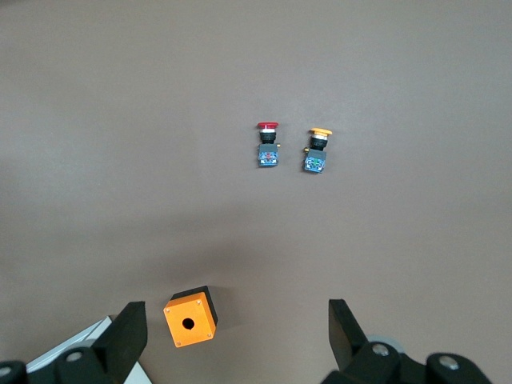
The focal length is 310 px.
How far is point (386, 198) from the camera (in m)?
0.578
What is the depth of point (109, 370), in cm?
11.3
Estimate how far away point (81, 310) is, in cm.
61.9
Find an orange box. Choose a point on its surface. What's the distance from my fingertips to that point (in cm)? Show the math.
Where the fingertips would meet: at (237, 305), depth ≈ 16.4 cm
Orange box: at (190, 316), depth ≈ 54.8 cm
Forward = object depth - fingertip depth = 54.8 - 16.4 = 38.4 cm
Right of the fingertips ≈ -10.9 cm
Down from the fingertips ≈ 15.9 cm
Straight-line distance = sqrt(forward^2 + right^2 + down^2) = sqrt(38.4^2 + (-10.9)^2 + 15.9^2) = 43.0 cm
